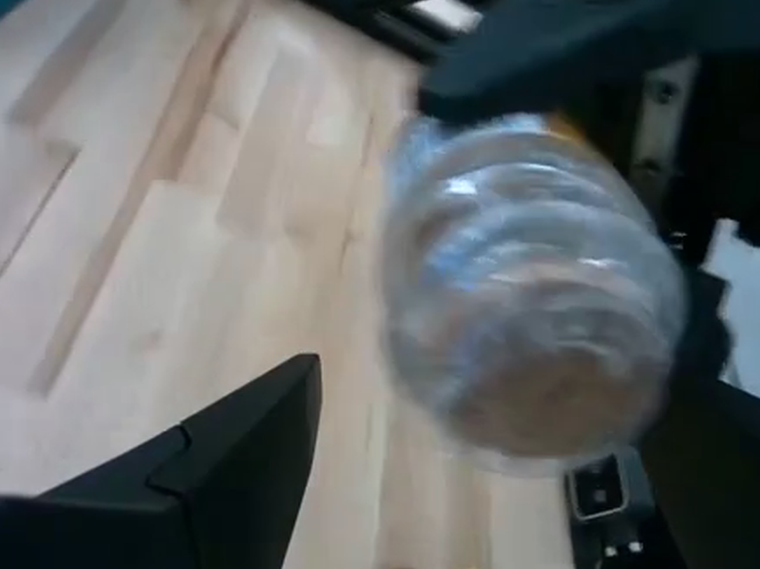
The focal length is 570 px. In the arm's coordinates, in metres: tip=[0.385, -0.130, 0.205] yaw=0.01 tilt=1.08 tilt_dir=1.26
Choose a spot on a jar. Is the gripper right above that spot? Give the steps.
Jar: at (532, 297)
Where the gripper would land: (208, 564)
Offset right in the image ≈ -0.022 m (measured parallel to the ground, though from here the point appears right of the landing spot)
Offset up in the image ≈ -0.015 m (measured parallel to the ground, though from here the point appears above the landing spot)
Image right, in the arm's axes = (cos(yaw), sin(yaw)) = (cos(0.01), sin(0.01)) = (1.000, 0.010)
Image up, in the arm's axes = (-sin(yaw), cos(yaw)) = (-0.010, 1.000)
Move = offset right · image right + offset up · image up = -0.022 · (1.000, 0.010) + (-0.015) · (-0.010, 1.000) = (-0.022, -0.015) m
New position = tip + move = (0.385, -0.130) + (-0.022, -0.015) = (0.363, -0.145) m
Length of the move = √((-0.022)² + (-0.015)²) = 0.027 m
Lined up (within 0.02 m)? 0.027 ≥ 0.02, so no
